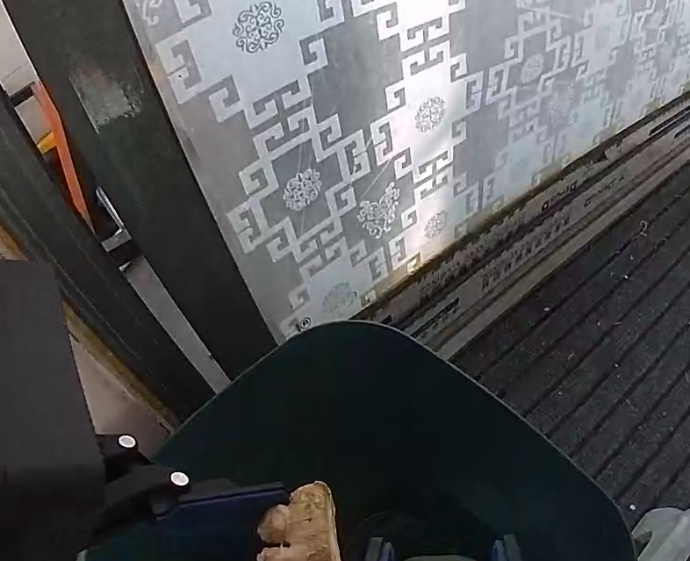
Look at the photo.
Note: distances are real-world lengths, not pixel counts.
<question>How far do you reckon the spot at pixel (407,407) is from the spot at pixel (485,316)?</question>
<answer>30 cm</answer>
<question>In terms of distance to the camera, which is greater: the spot at pixel (407,407) or the spot at pixel (679,478)?</question>
<answer>the spot at pixel (679,478)</answer>
<question>In this picture, how far from the camera is the spot at pixel (42,290)?</question>
<answer>11 cm</answer>
<question>Need depth of the spot at pixel (356,104) from the camera.</question>
<answer>33 cm</answer>
<question>Relative to the camera, is the spot at pixel (53,359) farther off than the spot at pixel (485,316)? (Y/N)</question>
<answer>N</answer>
